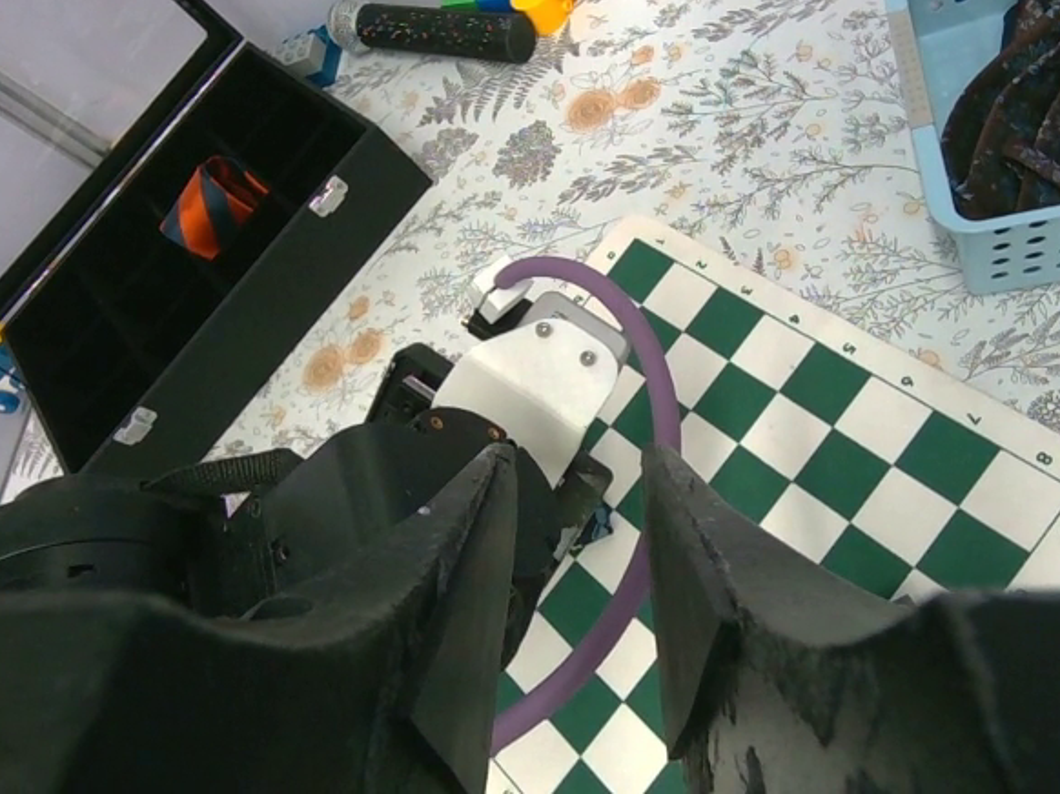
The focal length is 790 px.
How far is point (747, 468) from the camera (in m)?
0.44
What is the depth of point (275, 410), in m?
0.62
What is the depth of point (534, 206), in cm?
58.8
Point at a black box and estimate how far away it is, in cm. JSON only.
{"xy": [152, 330], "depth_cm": 64.5}
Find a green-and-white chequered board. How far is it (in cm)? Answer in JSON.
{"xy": [913, 485], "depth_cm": 39.9}
